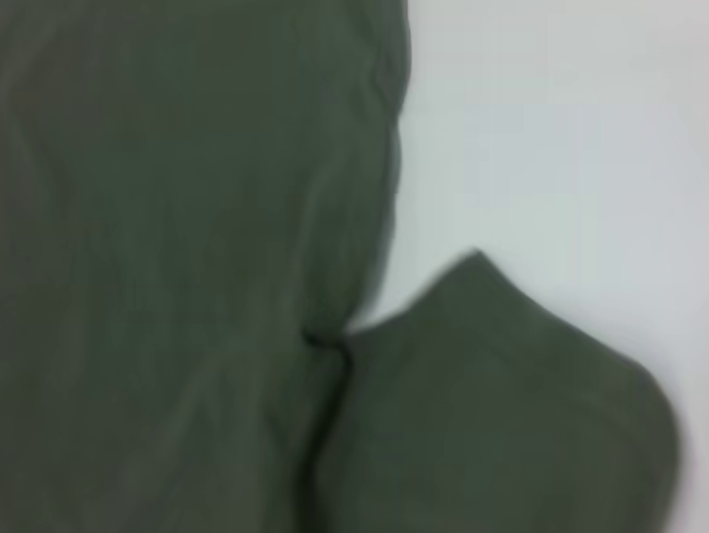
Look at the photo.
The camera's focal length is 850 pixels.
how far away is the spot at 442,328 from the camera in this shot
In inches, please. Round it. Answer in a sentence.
The image puts the spot at 442,328 at a depth of 12 inches.
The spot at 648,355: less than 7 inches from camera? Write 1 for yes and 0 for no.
0
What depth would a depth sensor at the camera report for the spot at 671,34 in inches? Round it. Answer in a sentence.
From where the picture was taken, the spot at 671,34 is about 13 inches away.
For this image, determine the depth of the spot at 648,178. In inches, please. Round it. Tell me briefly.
The camera depth at the spot at 648,178 is 12 inches.
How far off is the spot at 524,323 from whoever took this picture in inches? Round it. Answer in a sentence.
The spot at 524,323 has a depth from the camera of 11 inches.
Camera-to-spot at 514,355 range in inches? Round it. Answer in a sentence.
Measured from the camera, the spot at 514,355 is 11 inches away.
